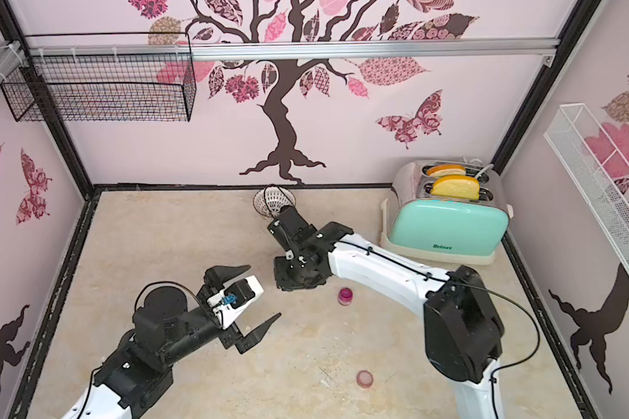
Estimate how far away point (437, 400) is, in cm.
85.0
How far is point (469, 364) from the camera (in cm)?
52.5
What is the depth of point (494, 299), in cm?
99.9
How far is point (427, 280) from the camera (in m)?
0.558
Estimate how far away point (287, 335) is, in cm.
94.0
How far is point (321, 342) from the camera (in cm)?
93.4
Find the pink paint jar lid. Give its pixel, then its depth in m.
(365, 378), 0.876 m
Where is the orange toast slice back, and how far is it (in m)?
(440, 169), 0.978 m
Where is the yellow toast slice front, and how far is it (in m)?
(457, 186), 0.955 m
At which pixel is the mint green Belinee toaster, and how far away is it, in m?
(454, 210), 0.953 m
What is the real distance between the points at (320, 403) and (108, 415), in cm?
47.1
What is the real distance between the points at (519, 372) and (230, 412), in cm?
60.9
